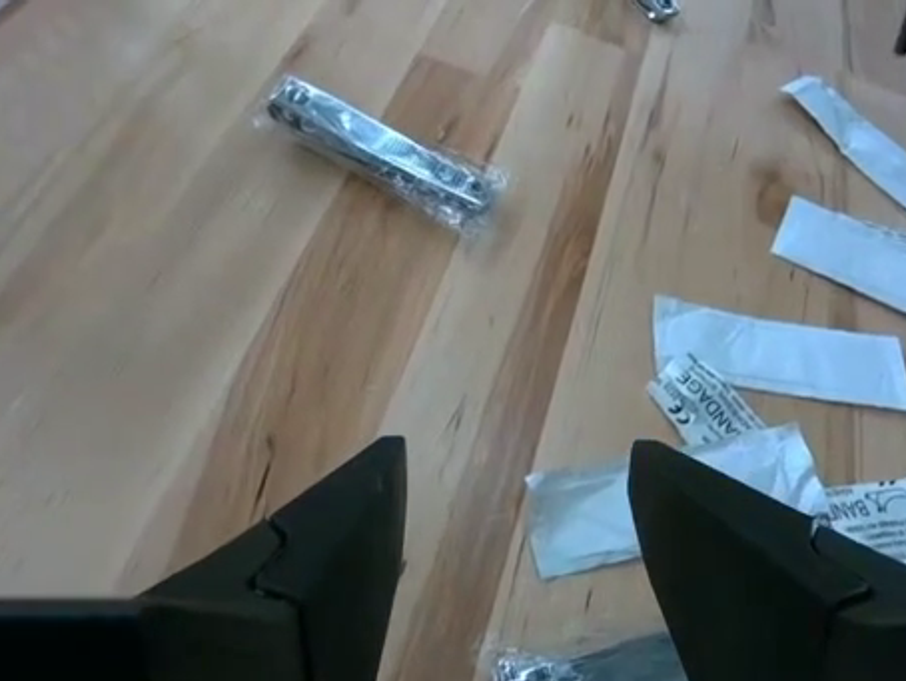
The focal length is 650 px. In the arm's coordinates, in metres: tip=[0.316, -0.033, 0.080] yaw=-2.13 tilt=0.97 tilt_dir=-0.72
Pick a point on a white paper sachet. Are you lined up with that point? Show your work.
White paper sachet: at (881, 158)
Spot straight below the gripper: (442, 587)
Gap right in the picture ≈ 0.180 m
Gap up in the picture ≈ 0.180 m
Picture right, in the arm's axes = (cos(yaw), sin(yaw)) = (cos(-2.13), sin(-2.13)) = (-0.531, -0.848)
Picture up, in the arm's axes = (-sin(yaw), cos(yaw)) = (0.848, -0.531)
Move = gap right × picture right + gap up × picture up = 0.180 × (-0.531, -0.848) + 0.180 × (0.848, -0.531) = (0.057, -0.248) m
Goal = tip + move = (0.316, -0.033) + (0.057, -0.248) = (0.373, -0.281) m
Length of the move = √(0.057² + (-0.248)²) = 0.254 m
Lined up (within 0.02 m)? 0.254 ≥ 0.02, so no
